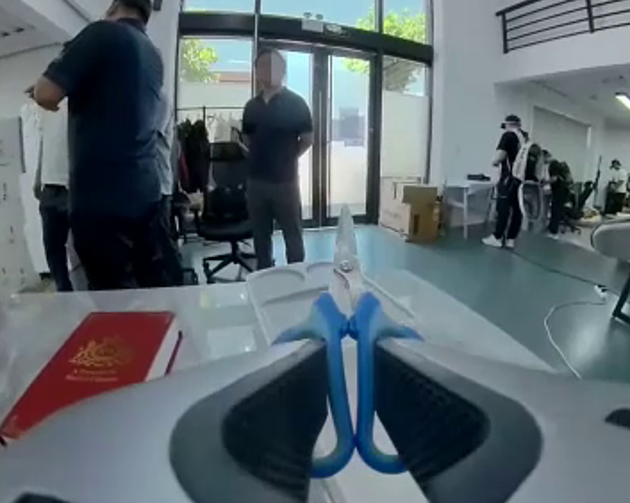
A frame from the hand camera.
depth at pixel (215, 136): 8.2 feet
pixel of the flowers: no flowers in this image
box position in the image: (307, 286)
